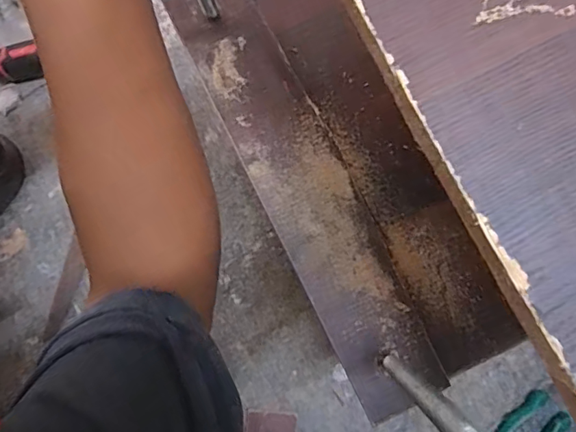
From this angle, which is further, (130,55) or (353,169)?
(353,169)

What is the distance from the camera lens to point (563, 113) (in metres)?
0.15

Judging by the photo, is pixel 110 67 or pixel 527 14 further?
pixel 110 67

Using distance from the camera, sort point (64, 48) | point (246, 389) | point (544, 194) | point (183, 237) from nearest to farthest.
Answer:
1. point (544, 194)
2. point (64, 48)
3. point (183, 237)
4. point (246, 389)

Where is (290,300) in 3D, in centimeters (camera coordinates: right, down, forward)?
(0.4, 12.1, 71.6)

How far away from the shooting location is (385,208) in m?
0.45

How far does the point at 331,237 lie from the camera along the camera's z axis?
400 mm

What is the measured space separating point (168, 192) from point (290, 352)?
1.520 feet

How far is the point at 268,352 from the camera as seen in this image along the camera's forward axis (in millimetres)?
707

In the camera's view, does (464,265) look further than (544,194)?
Yes

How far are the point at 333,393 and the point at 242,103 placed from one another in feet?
1.48

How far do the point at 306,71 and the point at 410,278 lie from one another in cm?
21.4

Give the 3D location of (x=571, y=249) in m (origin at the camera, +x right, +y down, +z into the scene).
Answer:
(0.085, 0.010, 0.146)

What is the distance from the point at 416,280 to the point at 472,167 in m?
0.30

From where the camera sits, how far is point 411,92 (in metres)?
0.16

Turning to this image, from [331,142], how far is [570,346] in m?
0.29

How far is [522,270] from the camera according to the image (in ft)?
0.48

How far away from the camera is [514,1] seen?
0.15 meters

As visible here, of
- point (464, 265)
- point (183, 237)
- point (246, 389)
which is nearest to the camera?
point (183, 237)

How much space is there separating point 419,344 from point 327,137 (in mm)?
180

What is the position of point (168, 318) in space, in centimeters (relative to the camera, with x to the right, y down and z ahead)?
(-7.2, 6.1, 30.5)

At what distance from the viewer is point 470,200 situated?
0.15 metres

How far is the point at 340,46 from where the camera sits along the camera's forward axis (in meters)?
0.46
